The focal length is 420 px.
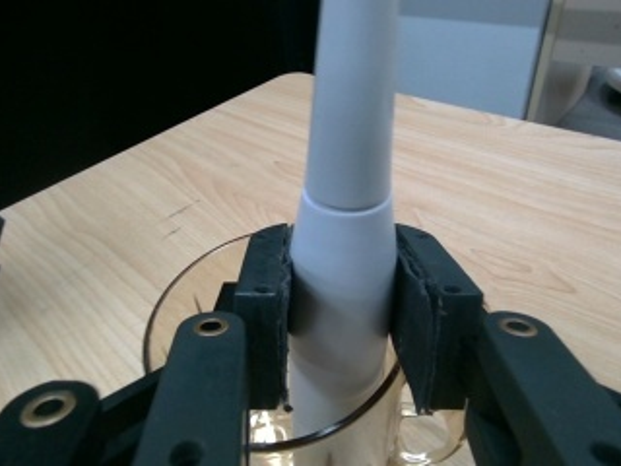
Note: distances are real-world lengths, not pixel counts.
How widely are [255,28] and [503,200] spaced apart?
4.258 feet

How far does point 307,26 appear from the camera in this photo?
134.0 cm

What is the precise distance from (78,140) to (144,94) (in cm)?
23.5

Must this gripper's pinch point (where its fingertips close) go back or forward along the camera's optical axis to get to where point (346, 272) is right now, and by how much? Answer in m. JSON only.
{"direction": "back", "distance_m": 0.028}

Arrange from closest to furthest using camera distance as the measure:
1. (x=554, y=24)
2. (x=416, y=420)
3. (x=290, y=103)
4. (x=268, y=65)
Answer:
(x=416, y=420)
(x=290, y=103)
(x=554, y=24)
(x=268, y=65)

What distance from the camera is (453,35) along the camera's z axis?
125.2cm

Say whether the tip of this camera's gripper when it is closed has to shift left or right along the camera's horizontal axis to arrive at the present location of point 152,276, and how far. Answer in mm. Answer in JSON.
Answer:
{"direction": "left", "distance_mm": 116}

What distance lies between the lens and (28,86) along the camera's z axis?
39.19 inches

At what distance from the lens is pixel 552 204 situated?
299 mm

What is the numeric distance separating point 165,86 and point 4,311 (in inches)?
44.88

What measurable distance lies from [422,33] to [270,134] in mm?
1084

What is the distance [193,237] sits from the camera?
0.32 metres

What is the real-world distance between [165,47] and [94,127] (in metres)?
0.32

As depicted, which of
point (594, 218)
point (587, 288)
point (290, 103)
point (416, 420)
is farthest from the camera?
point (290, 103)

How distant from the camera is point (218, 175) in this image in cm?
38.0

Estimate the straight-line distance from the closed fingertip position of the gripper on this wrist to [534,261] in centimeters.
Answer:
19.9

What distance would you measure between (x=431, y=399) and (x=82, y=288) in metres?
0.28

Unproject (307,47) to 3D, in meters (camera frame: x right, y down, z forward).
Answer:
(-0.010, -0.607, 1.377)

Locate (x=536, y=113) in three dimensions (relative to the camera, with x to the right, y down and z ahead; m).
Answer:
(0.659, -0.348, 1.237)

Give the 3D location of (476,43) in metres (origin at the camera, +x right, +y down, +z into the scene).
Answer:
(0.479, -0.548, 1.223)

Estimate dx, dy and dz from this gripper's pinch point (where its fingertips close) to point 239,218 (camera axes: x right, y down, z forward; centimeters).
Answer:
(-6.2, -1.8, 21.5)

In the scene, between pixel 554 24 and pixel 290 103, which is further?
pixel 554 24

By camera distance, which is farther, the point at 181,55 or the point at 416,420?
the point at 181,55

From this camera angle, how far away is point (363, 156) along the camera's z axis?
0.08 metres

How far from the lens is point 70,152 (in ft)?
3.70

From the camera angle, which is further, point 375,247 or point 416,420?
point 416,420

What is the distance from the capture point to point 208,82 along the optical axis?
1.39 m
